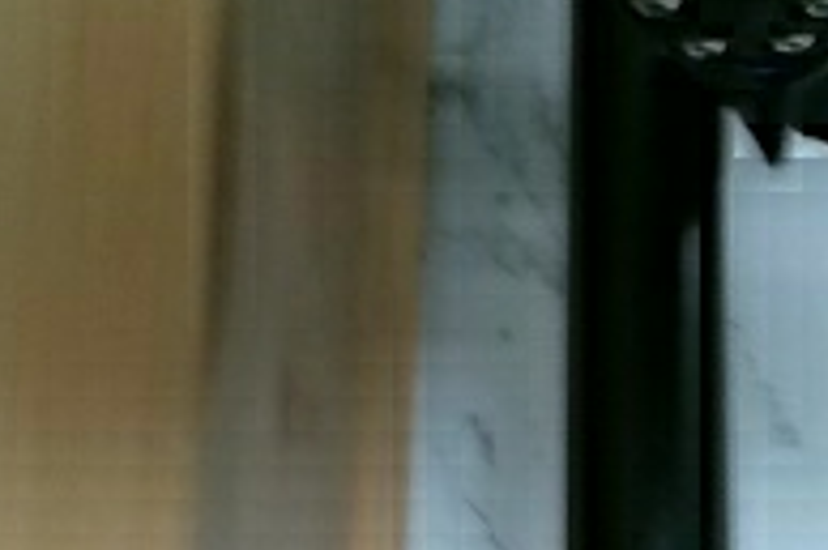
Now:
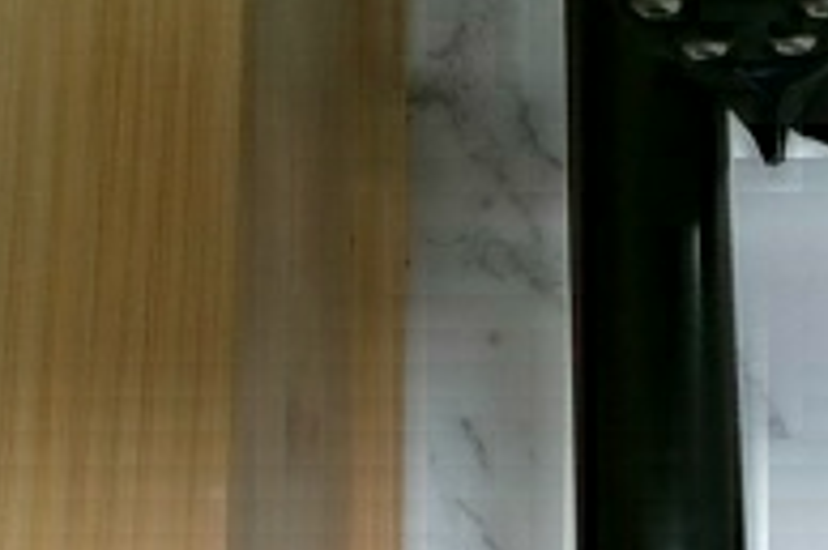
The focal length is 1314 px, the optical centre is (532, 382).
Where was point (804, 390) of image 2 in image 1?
[817, 399]
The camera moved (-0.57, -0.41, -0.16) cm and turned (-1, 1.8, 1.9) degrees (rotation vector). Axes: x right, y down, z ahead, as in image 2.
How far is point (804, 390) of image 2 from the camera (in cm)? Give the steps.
In image 1: (817, 399)
Lens distortion: small
With the camera's turn undone = (817, 399) rotated by (1, -1.8, -1.9) degrees = (774, 367)
Parallax in x = 774 - 804 = -30 px
Pixels from centre = 774 - 532 = 242 px
Depth = (focal length * move right - pixels from centre * move ahead) / parallax = (1314 * (-0.57) - 242 * (-0.16)) / (-30) = (-748.98 - (-38.72)) / (-30) = -710.26 / (-30) = 23.7 cm
